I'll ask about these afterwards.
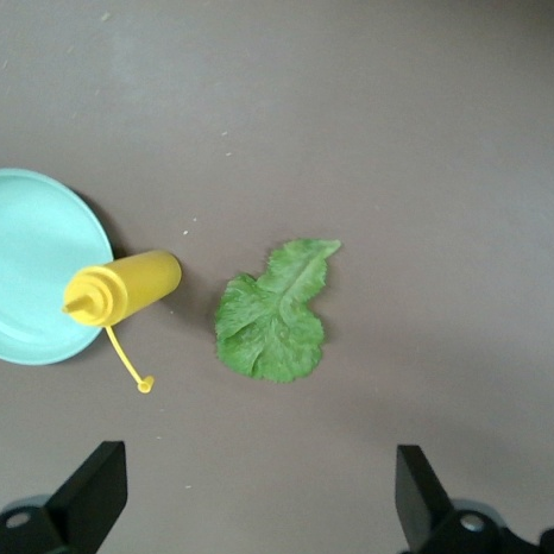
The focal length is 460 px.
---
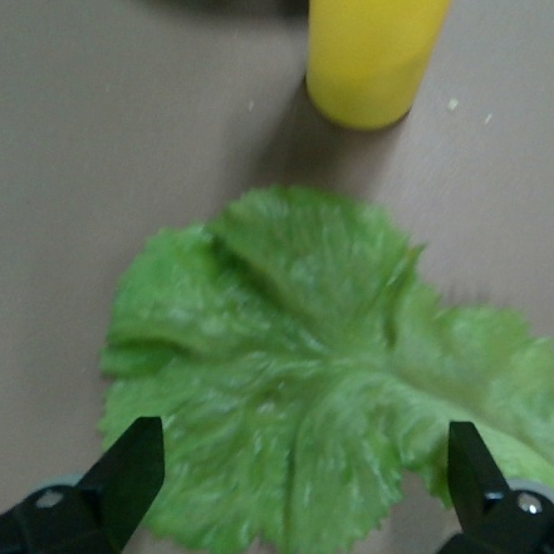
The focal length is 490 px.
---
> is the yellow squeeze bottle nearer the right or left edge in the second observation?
right
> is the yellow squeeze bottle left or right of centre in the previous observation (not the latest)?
left
